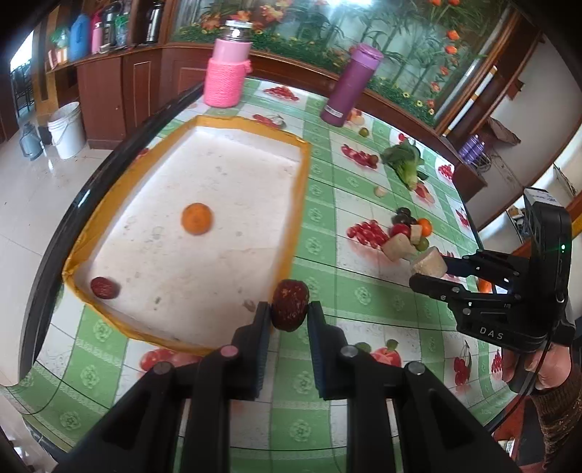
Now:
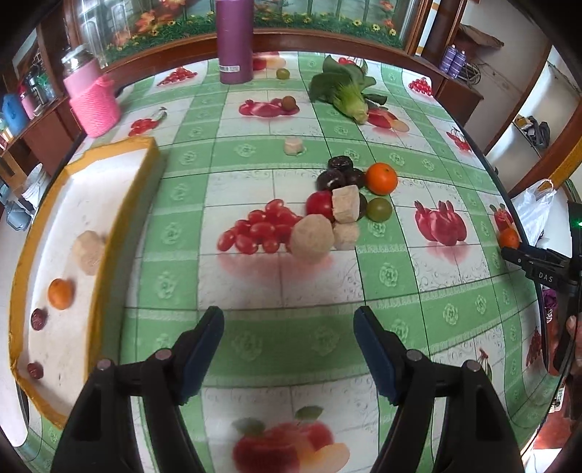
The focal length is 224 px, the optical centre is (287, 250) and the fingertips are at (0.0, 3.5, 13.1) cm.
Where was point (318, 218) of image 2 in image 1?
[404, 236]
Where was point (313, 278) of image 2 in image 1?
[393, 269]
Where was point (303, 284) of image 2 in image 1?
[388, 270]
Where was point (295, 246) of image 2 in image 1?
[392, 248]
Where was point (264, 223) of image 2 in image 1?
[369, 231]
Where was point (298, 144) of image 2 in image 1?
[384, 192]
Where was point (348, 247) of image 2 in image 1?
[408, 259]
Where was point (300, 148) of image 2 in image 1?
[384, 194]
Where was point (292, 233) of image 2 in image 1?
[389, 240]
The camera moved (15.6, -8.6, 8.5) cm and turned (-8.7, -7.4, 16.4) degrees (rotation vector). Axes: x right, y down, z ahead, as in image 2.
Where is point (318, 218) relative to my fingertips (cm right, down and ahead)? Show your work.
Same point in image 1: (404, 236)
Lens distortion: too large to triangulate
Depth by eye ≈ 16.4 cm
Right of the camera = (x − centre x) × depth ÷ focal length = (318 − 287) × 16.4 ÷ 224 = 2.3 cm
Down from the camera = (y − centre y) × depth ÷ focal length = (218 − 250) × 16.4 ÷ 224 = -2.3 cm
Offset = (right, down, depth) − fingertips = (2.3, -2.3, 16.4) − (0.0, 3.5, 13.1) = (2.3, -5.8, 3.3) cm
Between the fingers? no
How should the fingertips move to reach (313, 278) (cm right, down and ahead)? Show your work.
Same point in image 1: (393, 269)
Lens distortion: too large to triangulate
Depth by eye ≈ 17.7 cm
Right of the camera = (x − centre x) × depth ÷ focal length = (313 − 287) × 17.7 ÷ 224 = 2.1 cm
Down from the camera = (y − centre y) × depth ÷ focal length = (278 − 250) × 17.7 ÷ 224 = 2.2 cm
Offset = (right, down, depth) − fingertips = (2.1, 2.2, 17.7) − (0.0, 3.5, 13.1) = (2.1, -1.3, 4.6) cm
Between the fingers? no
